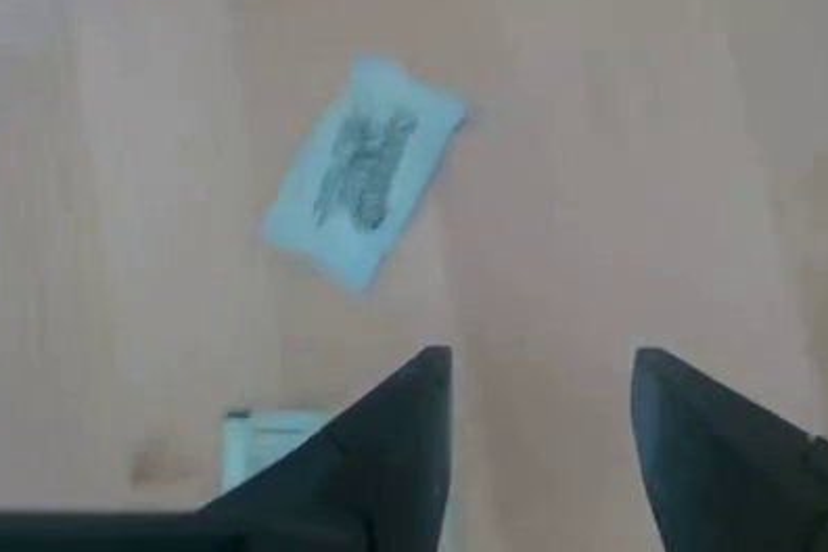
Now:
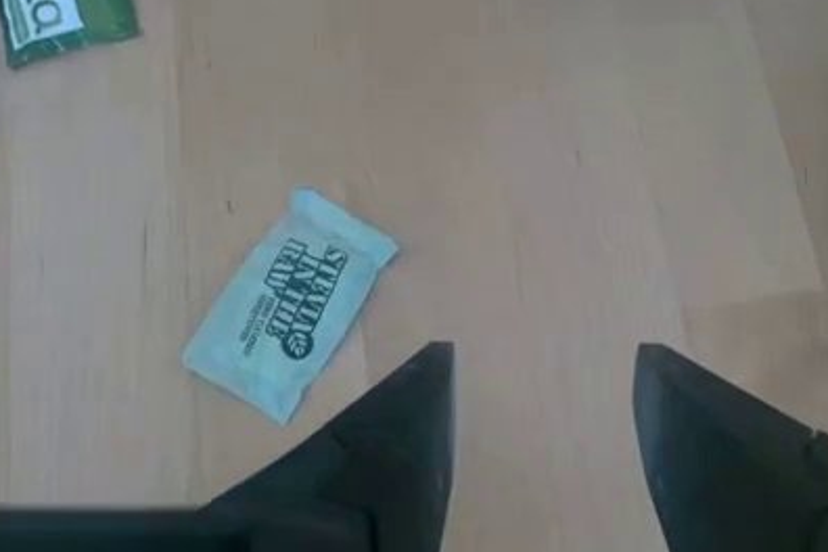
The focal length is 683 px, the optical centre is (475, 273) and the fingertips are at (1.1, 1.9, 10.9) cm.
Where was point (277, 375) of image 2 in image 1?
[352, 245]
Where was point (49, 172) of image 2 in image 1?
[112, 57]
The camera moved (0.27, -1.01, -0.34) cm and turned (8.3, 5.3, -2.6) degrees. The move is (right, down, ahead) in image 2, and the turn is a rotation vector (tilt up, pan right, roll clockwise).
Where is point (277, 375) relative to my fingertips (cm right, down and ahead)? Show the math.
Same point in image 1: (352, 245)
Lens distortion: small
Without the rotation = (352, 245) rotated by (-8.3, -5.3, 2.6) degrees = (284, 338)
Shift in y = 338 − 375 = -37 px
Pixels from centre = 338 − 273 = 65 px
Depth = (focal length × move down − pixels from centre × move ahead) / shift = (683 × (-1.01) − 65 × (-0.34)) / (-37) = (-689.83 − (-22.1)) / (-37) = -667.73 / (-37) = 18.0 cm
Right of the camera = (x − centre x) × depth / focal length = (277 − 475) × 18.0 / 683 = -5.2 cm
Down from the camera = (y − centre y) × depth / focal length = (375 − 273) × 18.0 / 683 = 2.7 cm
Offset = (right, down, depth) − fingertips = (-5.2, 2.7, 18.0) − (1.1, 1.9, 10.9) = (-6.3, 0.8, 7.1) cm
Would the fingertips close on that exact spot? no
